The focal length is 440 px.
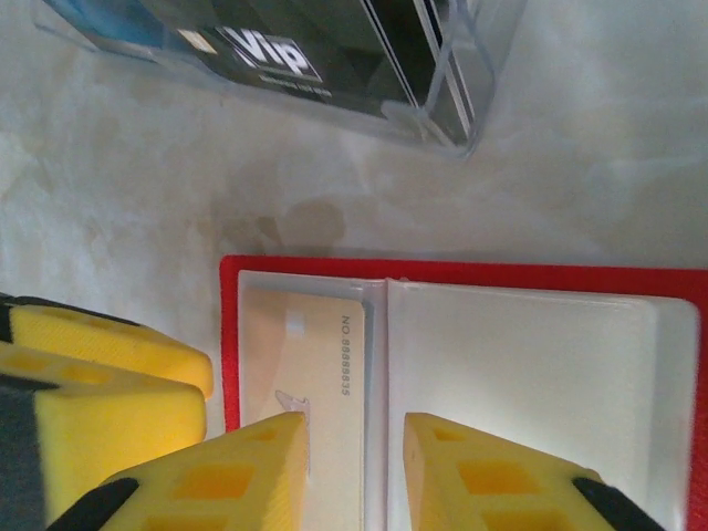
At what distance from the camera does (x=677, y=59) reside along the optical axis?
0.301ft

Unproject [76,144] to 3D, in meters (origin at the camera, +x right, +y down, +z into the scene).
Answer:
(-0.152, -0.069, 0.236)

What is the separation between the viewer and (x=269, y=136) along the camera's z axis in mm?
157

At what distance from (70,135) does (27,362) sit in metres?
0.190

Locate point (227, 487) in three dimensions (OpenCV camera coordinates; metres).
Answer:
(-0.020, 0.034, 0.067)

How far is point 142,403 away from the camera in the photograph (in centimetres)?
9.8

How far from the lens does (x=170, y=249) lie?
19.5 centimetres

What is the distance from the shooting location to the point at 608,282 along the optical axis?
0.100m

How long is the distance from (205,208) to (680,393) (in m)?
0.167

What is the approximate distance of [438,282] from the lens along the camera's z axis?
0.123 metres

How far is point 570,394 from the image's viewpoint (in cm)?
10.1

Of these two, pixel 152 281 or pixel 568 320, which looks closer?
pixel 568 320

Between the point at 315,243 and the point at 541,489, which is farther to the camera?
the point at 315,243

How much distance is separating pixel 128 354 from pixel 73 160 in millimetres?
160

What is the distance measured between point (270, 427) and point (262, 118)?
0.380 feet

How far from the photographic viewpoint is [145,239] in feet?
0.676

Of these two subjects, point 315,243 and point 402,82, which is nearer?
point 402,82

